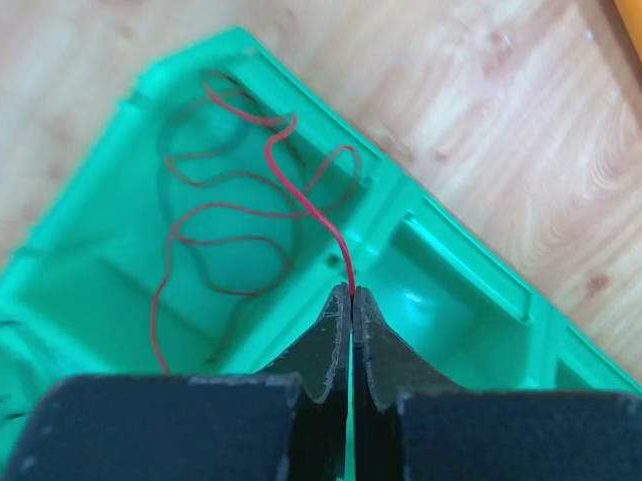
further back: the spot at pixel x=621, y=327 or the spot at pixel x=539, y=333: the spot at pixel x=621, y=327
d(the spot at pixel x=36, y=85, the spot at pixel x=127, y=101): 11.9 centimeters
true distance the spot at pixel x=539, y=333 to the spot at pixel x=621, y=63: 17.6 centimeters
closest to lens, the spot at pixel x=420, y=132 or the spot at pixel x=127, y=101: the spot at pixel x=127, y=101
greater camera distance (the spot at pixel x=621, y=63, the spot at pixel x=209, y=450): the spot at pixel x=621, y=63
depth at the spot at pixel x=36, y=85: 27.3 centimeters
